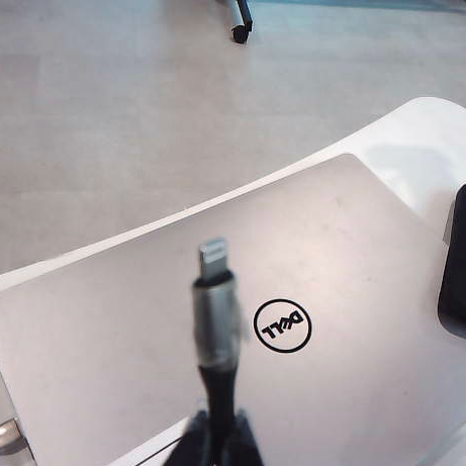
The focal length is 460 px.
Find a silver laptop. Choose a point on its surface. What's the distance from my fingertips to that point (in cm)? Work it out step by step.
Where the fingertips would meet: pixel (219, 427), depth ≈ 9.5 cm
Silver laptop: pixel (351, 389), depth ≈ 29.2 cm
Ahead = object depth − fingertip depth = 29.2 − 9.5 = 19.7 cm
Right of the fingertips ≈ 6.4 cm
Down from the fingertips ≈ 5.5 cm
Distance = √(ahead² + right² + down²) = √(19.7² + 6.4² + 5.5²) = 21.4 cm
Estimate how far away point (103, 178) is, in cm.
127.0
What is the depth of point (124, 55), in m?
1.613
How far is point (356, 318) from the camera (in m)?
0.323
